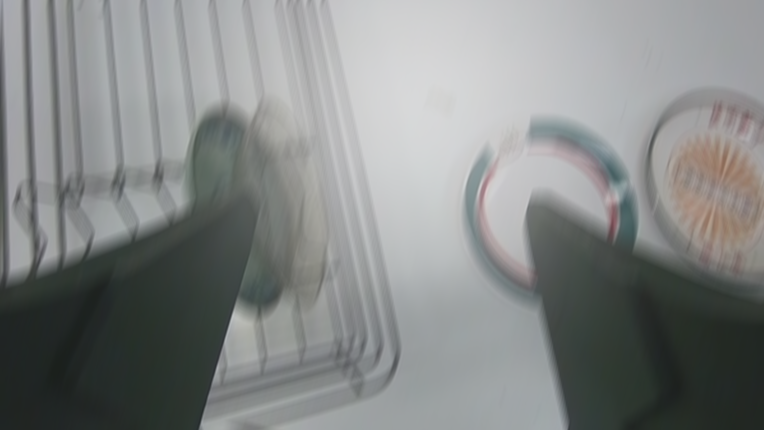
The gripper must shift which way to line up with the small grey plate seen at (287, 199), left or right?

left

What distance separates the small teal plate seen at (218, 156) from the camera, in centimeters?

34.8

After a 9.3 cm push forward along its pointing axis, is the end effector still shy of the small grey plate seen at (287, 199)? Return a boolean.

True

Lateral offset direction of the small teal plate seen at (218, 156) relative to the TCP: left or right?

left

